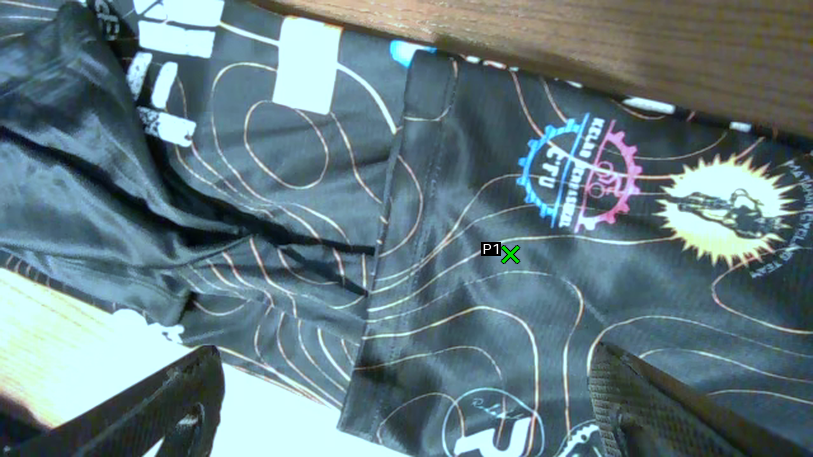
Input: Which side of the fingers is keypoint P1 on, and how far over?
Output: That's 1.7 inches to the right.
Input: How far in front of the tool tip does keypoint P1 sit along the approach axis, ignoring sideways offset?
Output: Around 2.9 inches forward.
